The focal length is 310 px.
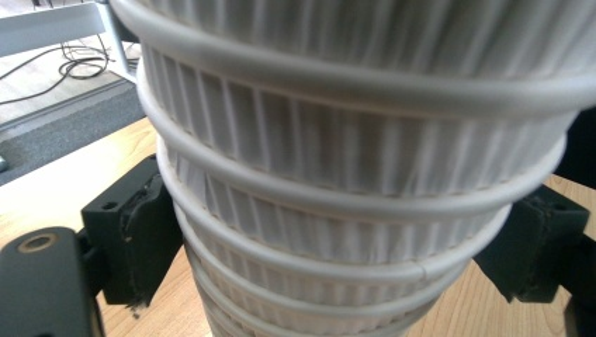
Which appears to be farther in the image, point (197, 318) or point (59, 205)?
point (59, 205)

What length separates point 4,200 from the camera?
0.296 metres

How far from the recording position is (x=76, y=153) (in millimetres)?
354

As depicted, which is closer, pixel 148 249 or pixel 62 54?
pixel 148 249

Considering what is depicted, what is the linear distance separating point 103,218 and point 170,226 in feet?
0.057

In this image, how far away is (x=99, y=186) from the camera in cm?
32.0

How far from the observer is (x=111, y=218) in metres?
0.065

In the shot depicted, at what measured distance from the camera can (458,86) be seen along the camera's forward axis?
0.035 m

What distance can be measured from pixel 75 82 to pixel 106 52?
340mm

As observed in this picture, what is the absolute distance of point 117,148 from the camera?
36.7 centimetres

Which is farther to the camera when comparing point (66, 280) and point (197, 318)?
point (197, 318)

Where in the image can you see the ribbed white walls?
(338, 211)

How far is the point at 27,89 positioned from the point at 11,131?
1.216ft

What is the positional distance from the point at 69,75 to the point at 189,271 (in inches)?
75.15

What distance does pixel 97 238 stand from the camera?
6.7 cm

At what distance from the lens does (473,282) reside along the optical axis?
0.273m

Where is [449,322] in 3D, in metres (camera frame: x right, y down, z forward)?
(0.123, 0.125, 0.246)

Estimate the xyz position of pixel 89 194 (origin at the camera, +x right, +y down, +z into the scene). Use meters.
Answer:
(-0.214, 0.026, 0.310)
